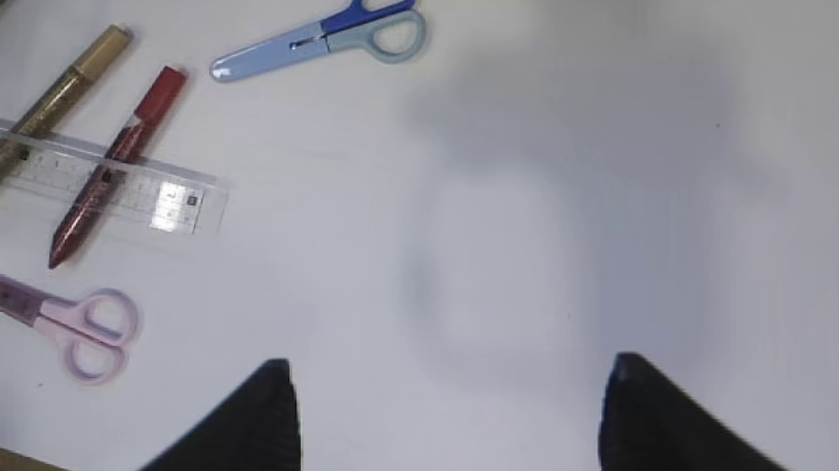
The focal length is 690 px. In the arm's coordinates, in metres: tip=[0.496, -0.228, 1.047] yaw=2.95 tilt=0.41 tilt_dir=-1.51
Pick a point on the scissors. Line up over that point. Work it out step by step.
Scissors: at (352, 28)
Spot straight below the gripper: (487, 260)
Gap right in the image ≈ -0.075 m
Gap up in the image ≈ 0.128 m
Image right, in the arm's axes = (cos(yaw), sin(yaw)) = (cos(2.95), sin(2.95)) = (-0.982, 0.190)
Image up, in the arm's axes = (-sin(yaw), cos(yaw)) = (-0.190, -0.982)
Move = gap right · image right + gap up · image up = -0.075 · (-0.982, 0.190) + 0.128 · (-0.190, -0.982) = (0.049, -0.140) m
New position = tip + move = (0.496, -0.228) + (0.049, -0.140) = (0.545, -0.368) m
Length of the move = √(0.049² + (-0.140)²) = 0.148 m
Lined up to begin with (within 0.02 m)? 0.148 ≥ 0.02, so no
